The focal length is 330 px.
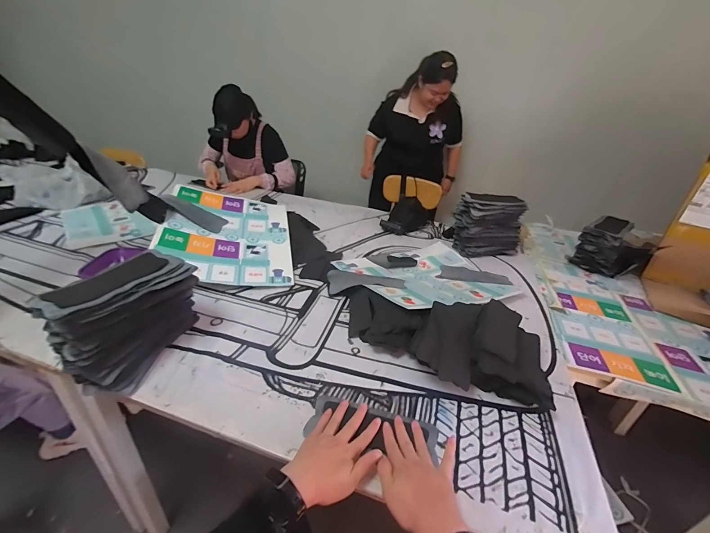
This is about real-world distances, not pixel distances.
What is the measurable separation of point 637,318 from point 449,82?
4.738 feet

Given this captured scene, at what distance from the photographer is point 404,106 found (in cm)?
198.9

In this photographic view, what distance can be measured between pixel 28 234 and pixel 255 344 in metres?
1.140

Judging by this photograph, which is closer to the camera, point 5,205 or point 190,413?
point 190,413

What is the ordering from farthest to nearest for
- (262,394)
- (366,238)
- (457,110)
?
1. (457,110)
2. (366,238)
3. (262,394)

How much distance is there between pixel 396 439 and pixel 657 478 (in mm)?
1582

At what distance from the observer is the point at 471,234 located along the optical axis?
3.924 feet

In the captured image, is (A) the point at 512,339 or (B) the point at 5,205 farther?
(B) the point at 5,205

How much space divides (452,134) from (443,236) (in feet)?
3.596

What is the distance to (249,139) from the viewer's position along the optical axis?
1781 millimetres

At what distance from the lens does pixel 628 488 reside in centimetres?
135.7

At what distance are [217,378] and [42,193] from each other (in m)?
1.406

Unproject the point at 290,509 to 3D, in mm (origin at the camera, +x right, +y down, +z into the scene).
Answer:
(-83, 314, 420)

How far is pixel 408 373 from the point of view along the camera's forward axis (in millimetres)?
713

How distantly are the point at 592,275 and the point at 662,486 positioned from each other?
974mm

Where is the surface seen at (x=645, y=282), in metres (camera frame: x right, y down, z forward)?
(1.110, 0.061, 1.243)

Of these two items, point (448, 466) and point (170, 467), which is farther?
point (170, 467)

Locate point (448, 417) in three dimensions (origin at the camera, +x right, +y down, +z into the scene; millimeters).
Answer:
(180, 290, 625)

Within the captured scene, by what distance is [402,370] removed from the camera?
717mm

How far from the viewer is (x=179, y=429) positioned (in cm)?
135.6

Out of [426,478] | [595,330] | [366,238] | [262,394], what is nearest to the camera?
[426,478]

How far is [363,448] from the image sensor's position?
21.22 inches

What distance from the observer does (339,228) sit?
1.354 metres
